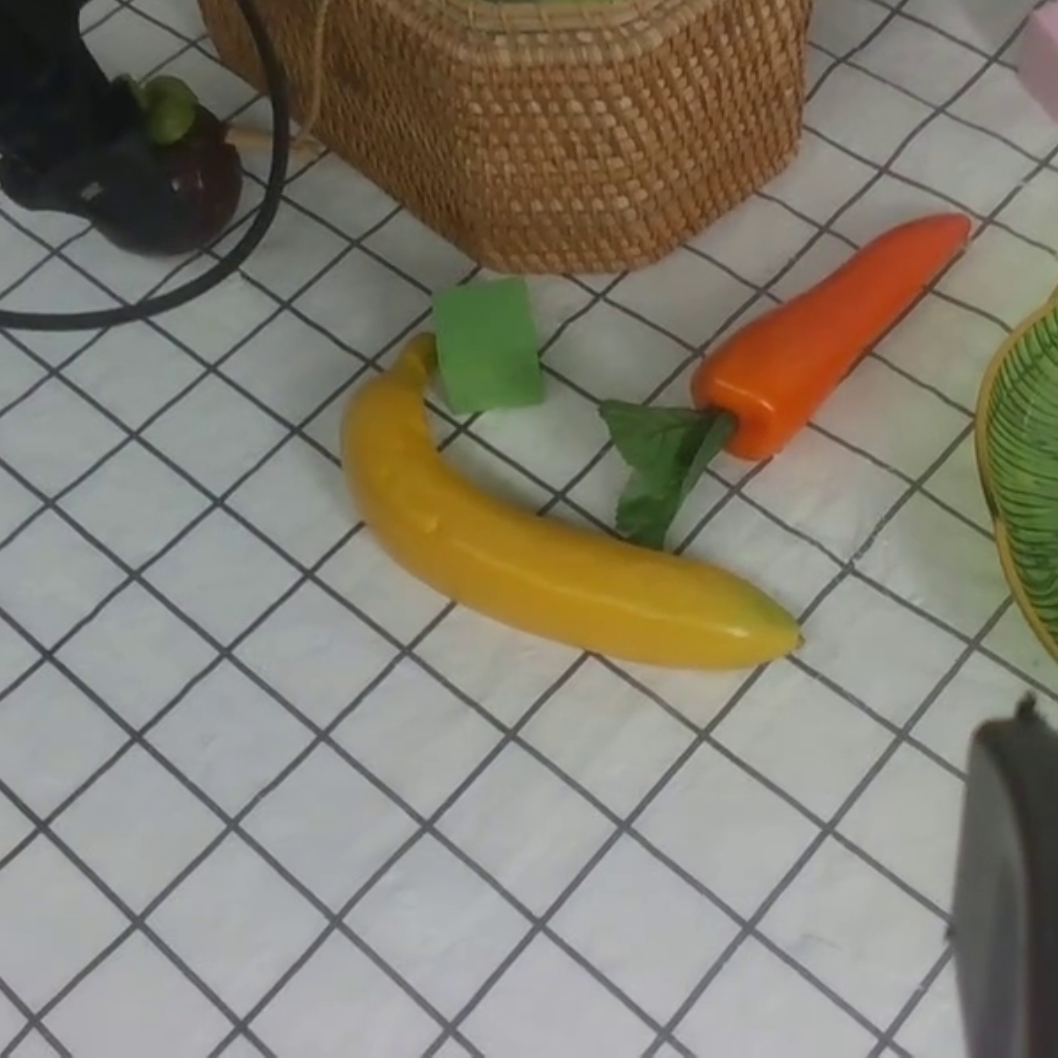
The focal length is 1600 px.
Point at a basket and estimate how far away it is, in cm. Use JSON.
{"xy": [567, 126], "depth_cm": 55.6}
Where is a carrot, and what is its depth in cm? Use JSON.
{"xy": [779, 365], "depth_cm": 55.1}
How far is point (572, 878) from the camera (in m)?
0.49
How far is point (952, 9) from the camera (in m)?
0.69
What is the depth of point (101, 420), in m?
0.61
